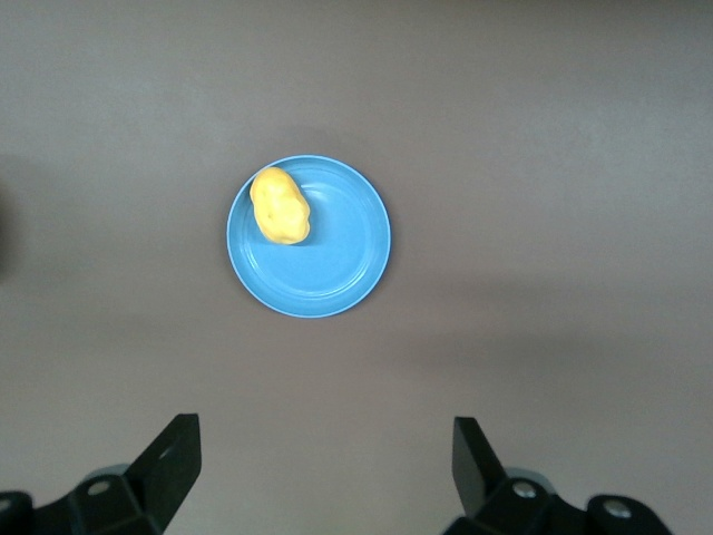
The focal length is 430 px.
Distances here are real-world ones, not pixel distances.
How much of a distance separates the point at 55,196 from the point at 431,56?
0.49 metres

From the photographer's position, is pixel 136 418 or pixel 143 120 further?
pixel 136 418

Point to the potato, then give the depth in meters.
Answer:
(280, 206), 0.483 meters

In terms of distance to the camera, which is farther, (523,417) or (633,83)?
(523,417)

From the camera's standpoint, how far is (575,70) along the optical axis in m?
0.51

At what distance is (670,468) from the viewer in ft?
1.95

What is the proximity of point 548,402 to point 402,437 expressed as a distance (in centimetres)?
20.2

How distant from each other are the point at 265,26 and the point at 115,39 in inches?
7.01

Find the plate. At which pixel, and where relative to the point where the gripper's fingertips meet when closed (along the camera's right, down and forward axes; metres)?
(334, 268), offset (-0.020, -0.061, 0.376)

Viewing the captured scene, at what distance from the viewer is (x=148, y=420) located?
58.0 cm

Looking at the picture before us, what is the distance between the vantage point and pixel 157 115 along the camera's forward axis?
0.52 metres

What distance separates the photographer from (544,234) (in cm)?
54.4

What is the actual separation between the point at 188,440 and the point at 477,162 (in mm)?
476

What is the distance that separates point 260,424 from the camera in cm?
58.0

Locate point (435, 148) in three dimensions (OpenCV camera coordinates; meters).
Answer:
(0.092, -0.147, 0.526)

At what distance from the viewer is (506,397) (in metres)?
0.58

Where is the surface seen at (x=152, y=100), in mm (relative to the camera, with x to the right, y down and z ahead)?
(-249, -203, 514)

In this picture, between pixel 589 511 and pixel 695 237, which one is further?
pixel 695 237

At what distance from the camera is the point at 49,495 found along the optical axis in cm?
59.2
